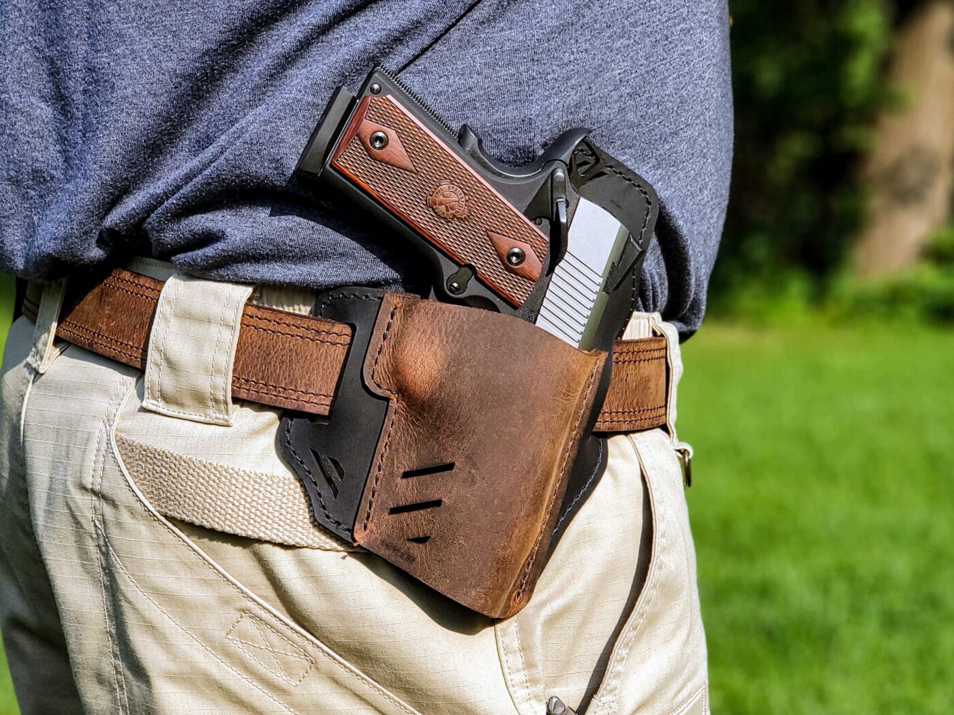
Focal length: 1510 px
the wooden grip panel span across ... 3.4 cm
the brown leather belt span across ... 4.1 cm
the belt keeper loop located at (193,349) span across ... 3.6 cm
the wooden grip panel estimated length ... 10.1 cm
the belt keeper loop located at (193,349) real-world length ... 5.8 cm
